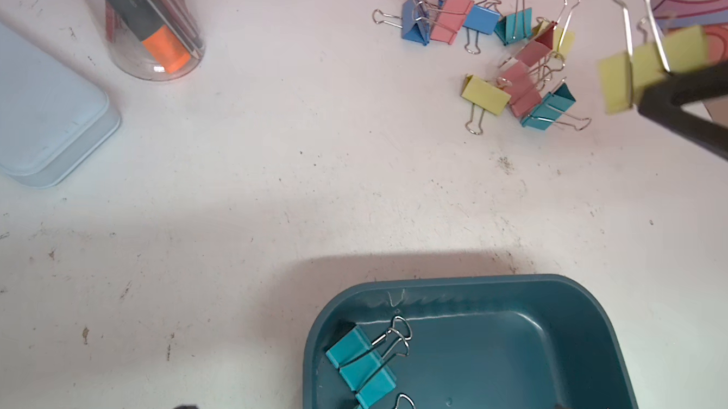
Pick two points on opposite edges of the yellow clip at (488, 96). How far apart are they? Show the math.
True span ≈ 5.5 cm
Opposite edges: (464, 83), (505, 106)
Apparent span = √((505 − 464)² + (106 − 83)²) = 47 px
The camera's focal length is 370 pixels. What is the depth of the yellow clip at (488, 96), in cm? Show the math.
Depth = focal length × true span ÷ apparent span = 370 × 5.5 ÷ 47 = 43.3 cm
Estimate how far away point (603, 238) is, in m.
0.406
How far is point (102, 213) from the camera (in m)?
0.288
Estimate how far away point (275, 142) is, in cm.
34.8
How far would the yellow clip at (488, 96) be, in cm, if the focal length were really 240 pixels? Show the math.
Depth = focal length × true span ÷ apparent span = 240 × 5.5 ÷ 47 = 28.1 cm
